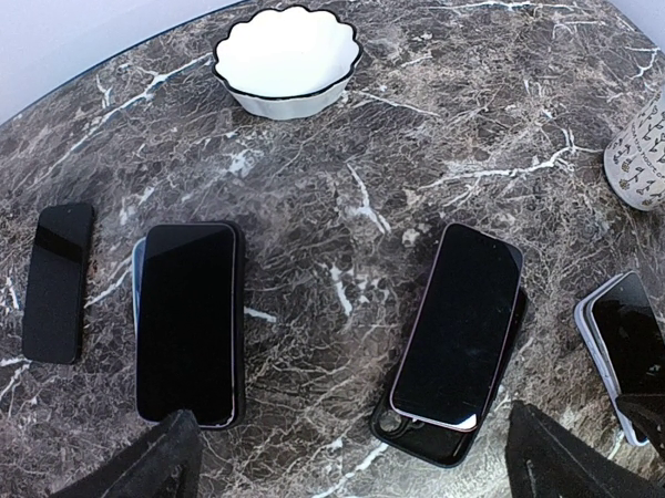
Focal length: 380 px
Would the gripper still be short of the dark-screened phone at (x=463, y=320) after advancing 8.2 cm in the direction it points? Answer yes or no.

Yes.

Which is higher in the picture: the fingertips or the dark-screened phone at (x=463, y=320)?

The dark-screened phone at (x=463, y=320).

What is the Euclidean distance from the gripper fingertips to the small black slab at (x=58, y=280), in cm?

31.0

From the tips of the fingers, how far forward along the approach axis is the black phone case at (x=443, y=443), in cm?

9.4

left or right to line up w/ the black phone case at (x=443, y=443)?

right

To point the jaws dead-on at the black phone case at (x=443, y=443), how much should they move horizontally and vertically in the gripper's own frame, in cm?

6.7 right / 14.6 down

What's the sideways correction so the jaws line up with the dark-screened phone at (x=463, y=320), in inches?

3.2 right

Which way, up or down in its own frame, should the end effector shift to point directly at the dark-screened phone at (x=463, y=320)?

down

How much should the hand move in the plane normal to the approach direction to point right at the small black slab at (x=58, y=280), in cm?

25.6 left / 5.9 down

